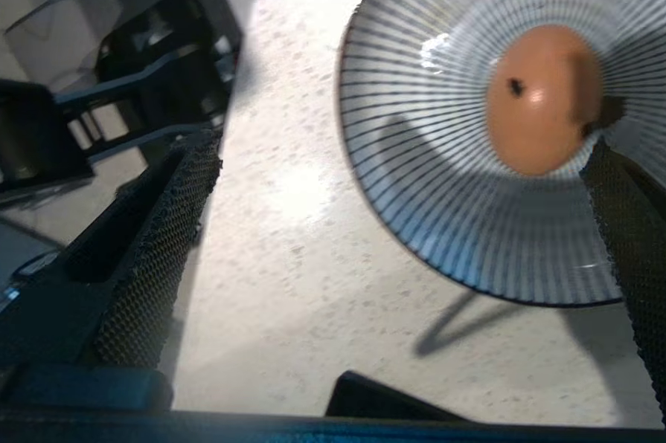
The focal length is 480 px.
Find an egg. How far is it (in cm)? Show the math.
Pixel: (542, 98)
Edges: (499, 159), (584, 40)
Span in the image = sqrt((584 - 499)^2 + (159 - 40)^2) = 146 px
Actual span ≈ 5.2 cm
Depth = focal length * actual span / span in the image = 480 * 5.2 / 146 = 17.1 cm
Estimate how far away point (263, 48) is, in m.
0.243
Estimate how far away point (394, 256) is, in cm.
25.3
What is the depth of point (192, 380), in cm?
31.8
